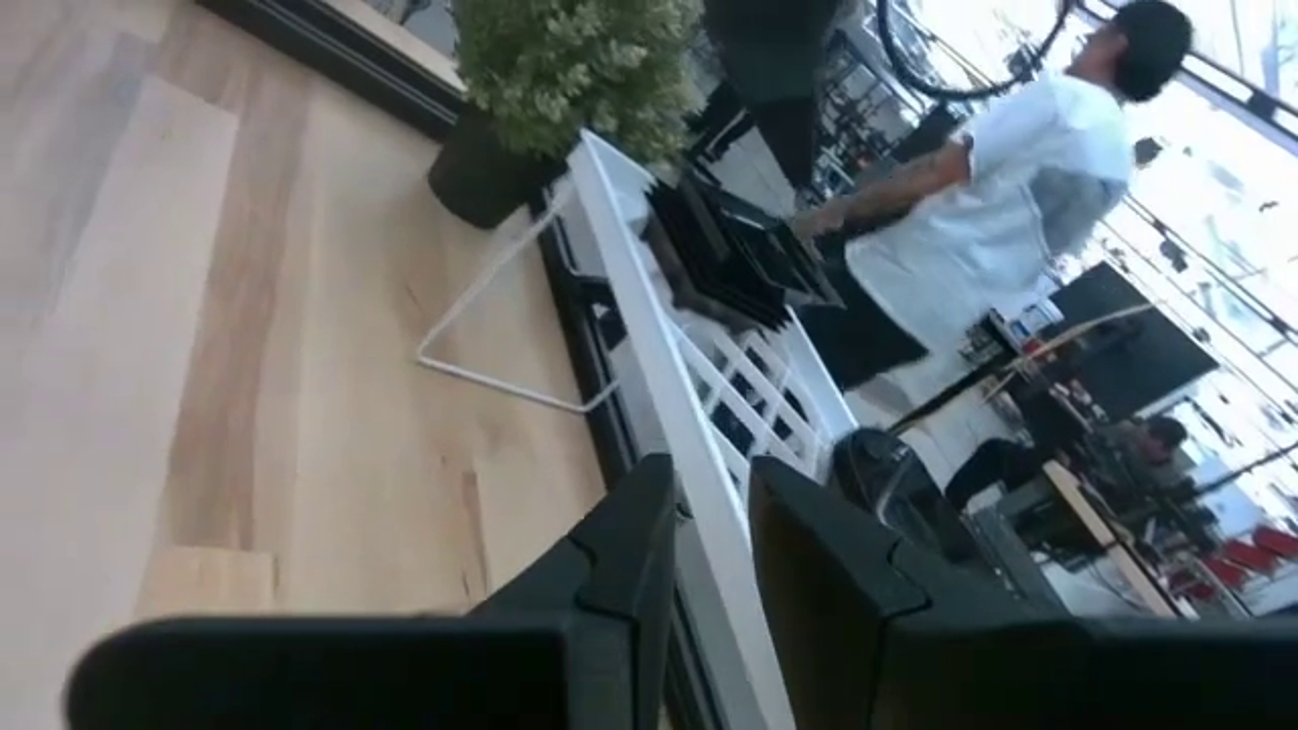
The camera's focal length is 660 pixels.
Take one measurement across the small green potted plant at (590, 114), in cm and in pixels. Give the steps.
True span ≈ 14.8 cm
Edges: (463, 114), (682, 114)
Span in pixels = 682 - 463 = 219 px
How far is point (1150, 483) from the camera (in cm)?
258.5
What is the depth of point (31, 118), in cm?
27.2
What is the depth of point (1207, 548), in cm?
246.6
